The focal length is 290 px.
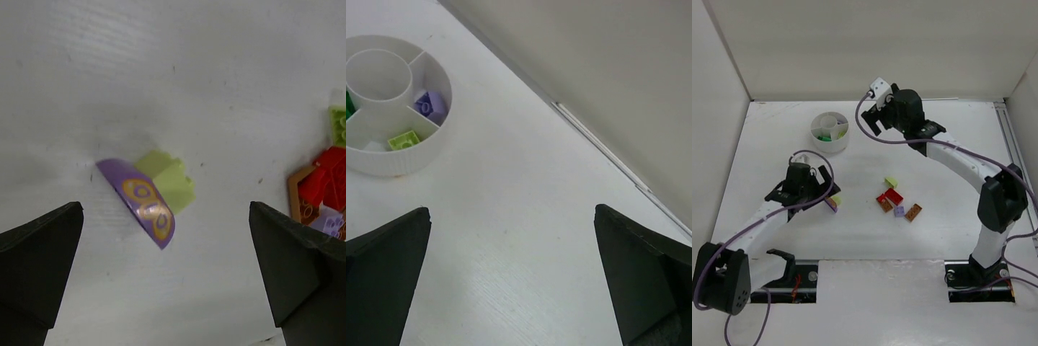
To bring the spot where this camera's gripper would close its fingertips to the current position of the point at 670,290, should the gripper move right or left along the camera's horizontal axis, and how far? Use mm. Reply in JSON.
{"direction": "right", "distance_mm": 43}

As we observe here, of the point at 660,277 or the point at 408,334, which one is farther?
the point at 408,334

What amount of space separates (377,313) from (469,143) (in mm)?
331

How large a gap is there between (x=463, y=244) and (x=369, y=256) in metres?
0.28

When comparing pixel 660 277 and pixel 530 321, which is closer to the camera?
pixel 660 277

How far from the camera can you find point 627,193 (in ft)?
1.54

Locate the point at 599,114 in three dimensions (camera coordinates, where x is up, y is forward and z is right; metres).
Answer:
(0.099, 0.480, 0.136)

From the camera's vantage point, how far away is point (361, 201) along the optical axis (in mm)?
343

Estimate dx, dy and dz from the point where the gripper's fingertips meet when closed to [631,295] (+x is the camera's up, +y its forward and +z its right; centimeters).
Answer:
(-2.3, -5.1, 4.3)

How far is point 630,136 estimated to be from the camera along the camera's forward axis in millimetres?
467

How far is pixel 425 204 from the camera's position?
0.36 metres

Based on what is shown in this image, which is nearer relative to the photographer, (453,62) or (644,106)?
(644,106)

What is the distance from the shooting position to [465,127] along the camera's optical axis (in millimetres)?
420

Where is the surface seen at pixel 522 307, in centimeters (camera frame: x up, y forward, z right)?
(-17.0, 35.7, 0.5)

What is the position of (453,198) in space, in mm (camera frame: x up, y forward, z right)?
(-34, 378, -86)

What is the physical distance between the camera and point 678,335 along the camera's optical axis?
7.1 centimetres

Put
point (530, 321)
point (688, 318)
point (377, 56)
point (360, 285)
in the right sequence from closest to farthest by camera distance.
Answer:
point (688, 318), point (360, 285), point (377, 56), point (530, 321)

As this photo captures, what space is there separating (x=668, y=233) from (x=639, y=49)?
0.973 ft

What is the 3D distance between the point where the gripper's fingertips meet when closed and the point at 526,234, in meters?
0.25

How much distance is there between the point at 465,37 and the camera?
479 millimetres

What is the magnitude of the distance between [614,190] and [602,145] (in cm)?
8.4

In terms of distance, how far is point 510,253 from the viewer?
1.233 feet

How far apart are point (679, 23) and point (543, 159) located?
24.0cm

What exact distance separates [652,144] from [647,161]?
39 mm

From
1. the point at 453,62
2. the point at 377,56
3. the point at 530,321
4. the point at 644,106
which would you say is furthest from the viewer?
the point at 453,62

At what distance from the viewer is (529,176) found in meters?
0.42

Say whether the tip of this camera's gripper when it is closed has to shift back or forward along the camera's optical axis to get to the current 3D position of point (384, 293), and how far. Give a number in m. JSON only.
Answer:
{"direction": "back", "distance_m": 0.049}
